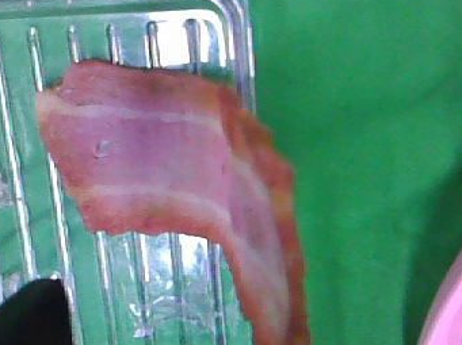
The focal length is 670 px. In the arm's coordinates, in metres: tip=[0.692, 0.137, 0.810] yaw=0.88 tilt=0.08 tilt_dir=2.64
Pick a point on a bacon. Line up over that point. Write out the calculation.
Bacon: pixel (156, 150)
Spot straight below the gripper: (263, 320)
Offset right in the picture: about -0.030 m
Offset up in the picture: about 0.009 m
Picture right, in the arm's axes = (cos(yaw), sin(yaw)) = (cos(0.88), sin(0.88)) = (0.637, 0.771)
Picture up, in the arm's axes = (-sin(yaw), cos(yaw)) = (-0.771, 0.637)
Move = offset right * picture right + offset up * picture up = -0.030 * (0.637, 0.771) + 0.009 * (-0.771, 0.637) = (-0.026, -0.017) m
Target = tip + move = (0.692, 0.137) + (-0.026, -0.017) = (0.666, 0.120) m
Length of the move = sqrt((-0.026)^2 + (-0.017)^2) = 0.031 m
Lined up before moving (within 0.02 m)? 0.031 >= 0.02, so no
